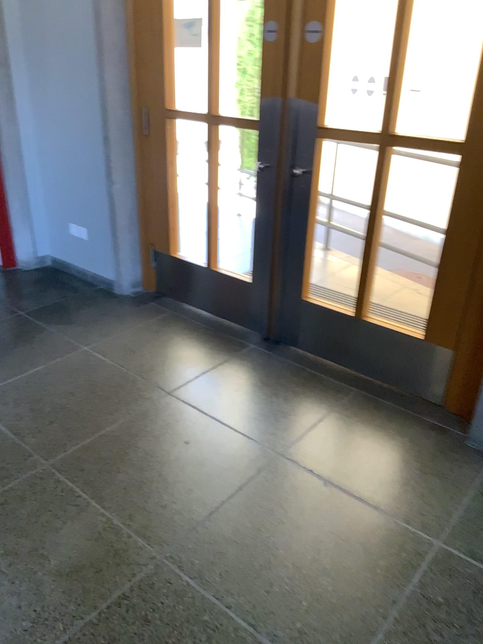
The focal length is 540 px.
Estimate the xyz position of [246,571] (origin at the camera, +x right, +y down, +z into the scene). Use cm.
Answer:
(2, 84, 176)

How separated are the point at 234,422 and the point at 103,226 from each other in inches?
71.3

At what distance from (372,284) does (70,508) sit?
2648mm

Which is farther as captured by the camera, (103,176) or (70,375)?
(103,176)

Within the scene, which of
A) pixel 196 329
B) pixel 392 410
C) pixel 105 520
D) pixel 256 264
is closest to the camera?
pixel 105 520

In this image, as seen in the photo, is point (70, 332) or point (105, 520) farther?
point (70, 332)

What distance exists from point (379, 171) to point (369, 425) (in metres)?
1.17

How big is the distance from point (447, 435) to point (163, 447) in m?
1.28

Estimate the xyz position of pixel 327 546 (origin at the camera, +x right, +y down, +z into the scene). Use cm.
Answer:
(30, 80, 185)

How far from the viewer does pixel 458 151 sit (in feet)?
7.24

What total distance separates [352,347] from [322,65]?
1.40 m

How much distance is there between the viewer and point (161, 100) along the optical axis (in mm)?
3193

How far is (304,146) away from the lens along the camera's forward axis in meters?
2.65

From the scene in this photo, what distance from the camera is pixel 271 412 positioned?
2.56 meters

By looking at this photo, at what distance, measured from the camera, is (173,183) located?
333 centimetres

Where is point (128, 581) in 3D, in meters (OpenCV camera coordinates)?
(-0.36, 0.85, 1.72)

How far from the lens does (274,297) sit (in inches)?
122

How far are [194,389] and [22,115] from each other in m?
2.50

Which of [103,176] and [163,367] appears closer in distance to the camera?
[163,367]

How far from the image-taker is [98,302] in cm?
364

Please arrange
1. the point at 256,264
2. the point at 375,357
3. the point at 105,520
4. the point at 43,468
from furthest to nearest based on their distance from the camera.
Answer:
the point at 256,264 → the point at 375,357 → the point at 43,468 → the point at 105,520

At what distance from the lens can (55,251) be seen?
4.14 meters

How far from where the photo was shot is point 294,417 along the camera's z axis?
2.53m
